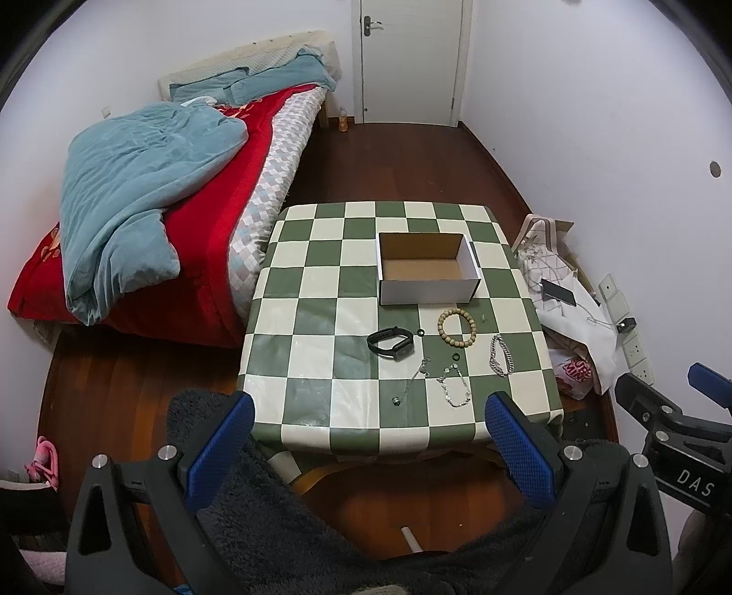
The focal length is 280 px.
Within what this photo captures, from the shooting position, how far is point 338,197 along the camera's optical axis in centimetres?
143.4

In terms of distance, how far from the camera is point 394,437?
1.276ft

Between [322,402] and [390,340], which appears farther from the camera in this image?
[390,340]

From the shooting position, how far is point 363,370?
448 mm

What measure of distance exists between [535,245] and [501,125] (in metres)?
1.091

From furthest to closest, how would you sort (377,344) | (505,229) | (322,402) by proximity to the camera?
1. (505,229)
2. (377,344)
3. (322,402)

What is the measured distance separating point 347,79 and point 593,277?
2231 mm

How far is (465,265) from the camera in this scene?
52.7 cm

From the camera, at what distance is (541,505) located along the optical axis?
0.056m

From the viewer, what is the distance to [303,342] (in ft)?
1.565

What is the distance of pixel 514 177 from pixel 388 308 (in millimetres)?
1469

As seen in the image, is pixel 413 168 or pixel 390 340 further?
pixel 413 168

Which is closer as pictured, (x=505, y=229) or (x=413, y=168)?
(x=505, y=229)

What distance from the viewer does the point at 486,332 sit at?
0.483 m

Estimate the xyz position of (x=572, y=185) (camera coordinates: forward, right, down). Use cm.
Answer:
(89.4, 88.9, -54.5)

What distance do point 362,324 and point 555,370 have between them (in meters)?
0.720

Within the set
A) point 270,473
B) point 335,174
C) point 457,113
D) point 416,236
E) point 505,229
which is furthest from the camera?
point 457,113

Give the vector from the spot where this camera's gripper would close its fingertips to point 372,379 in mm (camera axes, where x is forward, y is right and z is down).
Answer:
(310, 7, 75)

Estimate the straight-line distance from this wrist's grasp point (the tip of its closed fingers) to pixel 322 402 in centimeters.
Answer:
31.6

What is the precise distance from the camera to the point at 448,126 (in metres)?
2.109

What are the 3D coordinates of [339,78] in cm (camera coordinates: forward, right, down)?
(169.8, -23.1, -188.7)

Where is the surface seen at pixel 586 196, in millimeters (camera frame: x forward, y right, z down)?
(816, 892, -468)

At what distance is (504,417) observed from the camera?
0.297ft

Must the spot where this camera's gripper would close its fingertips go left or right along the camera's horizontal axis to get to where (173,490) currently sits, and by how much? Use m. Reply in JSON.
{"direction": "left", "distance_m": 0.050}

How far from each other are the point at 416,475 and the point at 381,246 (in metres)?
0.638

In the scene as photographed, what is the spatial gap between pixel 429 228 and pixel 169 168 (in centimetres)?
77.7

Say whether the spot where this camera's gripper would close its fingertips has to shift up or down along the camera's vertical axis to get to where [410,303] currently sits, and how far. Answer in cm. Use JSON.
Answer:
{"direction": "up", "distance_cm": 4.8}
